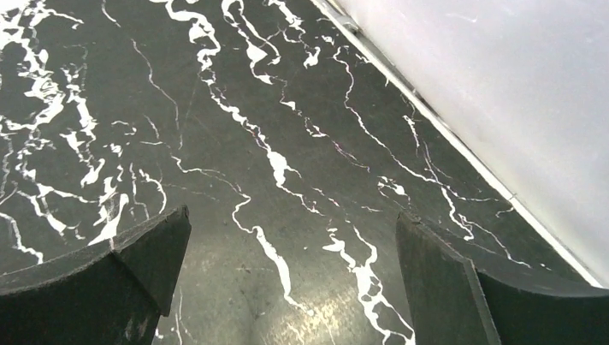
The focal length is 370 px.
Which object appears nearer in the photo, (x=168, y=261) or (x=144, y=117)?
(x=168, y=261)

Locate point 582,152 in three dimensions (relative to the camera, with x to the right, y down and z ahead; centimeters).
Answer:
(15.4, -1.1, 20.1)

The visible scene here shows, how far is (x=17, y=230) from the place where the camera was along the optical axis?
0.254m

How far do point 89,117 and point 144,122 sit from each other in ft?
0.157

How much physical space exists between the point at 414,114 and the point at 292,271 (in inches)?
5.68

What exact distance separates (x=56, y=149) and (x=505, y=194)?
0.325 meters

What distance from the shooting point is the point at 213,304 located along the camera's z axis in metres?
0.223

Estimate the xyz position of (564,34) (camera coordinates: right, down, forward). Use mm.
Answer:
(126, -67, 176)

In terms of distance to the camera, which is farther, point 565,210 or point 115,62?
point 115,62

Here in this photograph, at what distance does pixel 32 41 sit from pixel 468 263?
1.343 feet

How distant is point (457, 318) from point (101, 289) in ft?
0.278

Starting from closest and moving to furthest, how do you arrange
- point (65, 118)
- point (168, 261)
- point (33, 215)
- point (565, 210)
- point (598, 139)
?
1. point (168, 261)
2. point (598, 139)
3. point (565, 210)
4. point (33, 215)
5. point (65, 118)

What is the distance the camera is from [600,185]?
0.202m

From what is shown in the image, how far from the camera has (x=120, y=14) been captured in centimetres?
34.8

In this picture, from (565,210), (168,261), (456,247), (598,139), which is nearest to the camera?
(456,247)

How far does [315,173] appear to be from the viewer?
0.847 feet

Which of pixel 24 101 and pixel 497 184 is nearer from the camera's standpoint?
pixel 497 184

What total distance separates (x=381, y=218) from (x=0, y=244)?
25.7 centimetres

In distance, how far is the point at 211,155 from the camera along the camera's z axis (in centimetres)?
27.0

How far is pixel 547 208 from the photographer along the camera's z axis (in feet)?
0.782

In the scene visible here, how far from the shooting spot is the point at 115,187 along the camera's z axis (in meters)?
0.264

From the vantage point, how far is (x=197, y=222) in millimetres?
248

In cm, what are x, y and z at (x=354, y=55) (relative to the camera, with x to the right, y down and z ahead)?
(4.1, -9.6, 30.4)
